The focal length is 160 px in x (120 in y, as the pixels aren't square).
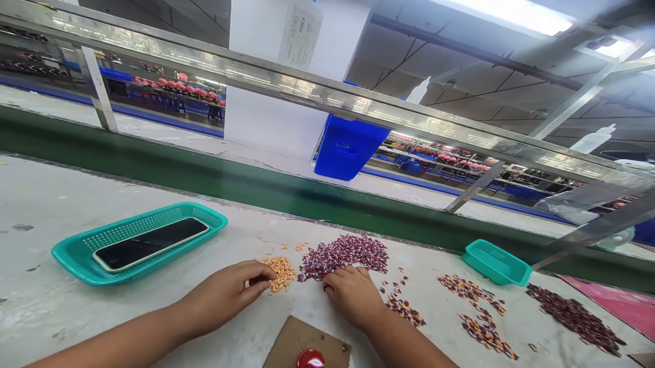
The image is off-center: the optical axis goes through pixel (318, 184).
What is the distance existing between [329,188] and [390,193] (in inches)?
17.76

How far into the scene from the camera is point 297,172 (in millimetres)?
954

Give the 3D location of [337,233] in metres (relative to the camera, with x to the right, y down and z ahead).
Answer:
(0.061, 0.212, 0.529)

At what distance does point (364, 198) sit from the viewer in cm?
87.7

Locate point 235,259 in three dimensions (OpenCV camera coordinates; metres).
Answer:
(-0.183, 0.220, 0.359)

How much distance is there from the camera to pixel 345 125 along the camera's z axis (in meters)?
0.842

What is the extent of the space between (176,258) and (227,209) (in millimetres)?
191

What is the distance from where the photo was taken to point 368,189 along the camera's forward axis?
1026mm

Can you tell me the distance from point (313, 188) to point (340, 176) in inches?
11.07

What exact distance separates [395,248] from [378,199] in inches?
17.28

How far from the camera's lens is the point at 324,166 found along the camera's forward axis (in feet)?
3.287

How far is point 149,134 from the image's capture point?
90.2cm

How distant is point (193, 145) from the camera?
0.923m

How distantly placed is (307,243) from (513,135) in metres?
0.625

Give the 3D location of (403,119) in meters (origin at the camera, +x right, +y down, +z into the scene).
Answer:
(2.760, -2.777, 5.273)

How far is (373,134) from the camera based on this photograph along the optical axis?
33.58 inches

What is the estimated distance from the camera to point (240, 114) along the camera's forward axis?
114.6 cm
